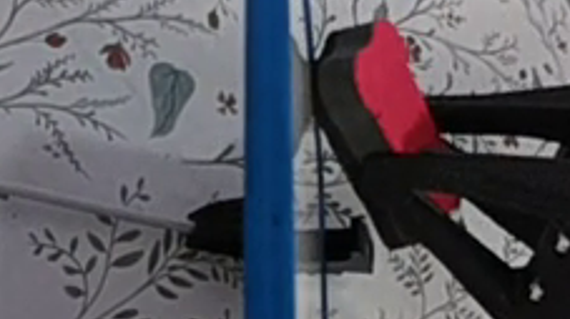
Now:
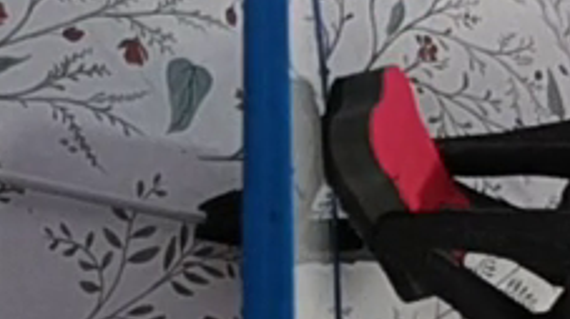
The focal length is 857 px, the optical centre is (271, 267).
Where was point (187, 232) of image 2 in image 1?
[171, 236]
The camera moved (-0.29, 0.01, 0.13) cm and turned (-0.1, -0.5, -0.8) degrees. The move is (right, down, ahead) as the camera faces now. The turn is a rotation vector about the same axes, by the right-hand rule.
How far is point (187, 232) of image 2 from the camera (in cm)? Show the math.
In image 1: (171, 236)
Lens distortion: small
Without the rotation = (171, 236) rotated by (0.1, 0.5, 0.8) degrees = (179, 233)
Parallax in x = 179 − 187 = -8 px, too small to triangulate
Estimated depth ≈ 30.0 cm
